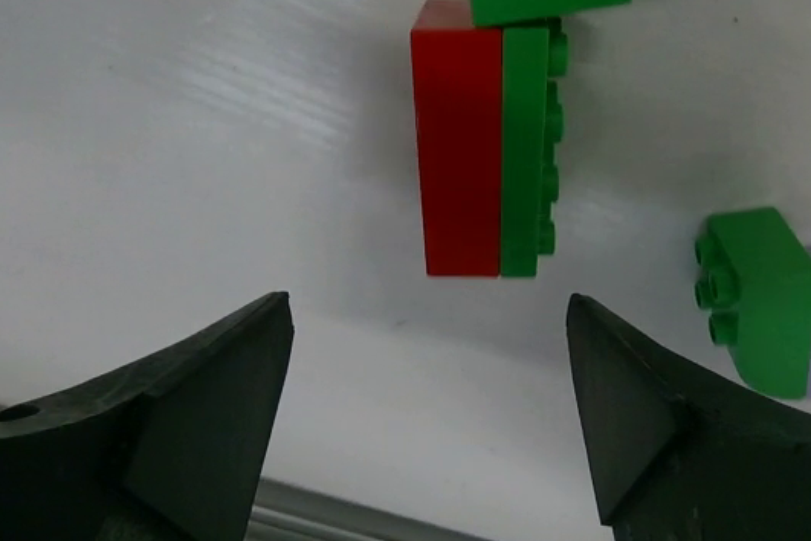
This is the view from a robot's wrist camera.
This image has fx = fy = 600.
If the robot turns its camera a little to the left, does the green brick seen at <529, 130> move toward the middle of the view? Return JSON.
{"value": "no"}

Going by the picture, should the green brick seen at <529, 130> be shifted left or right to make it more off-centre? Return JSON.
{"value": "right"}

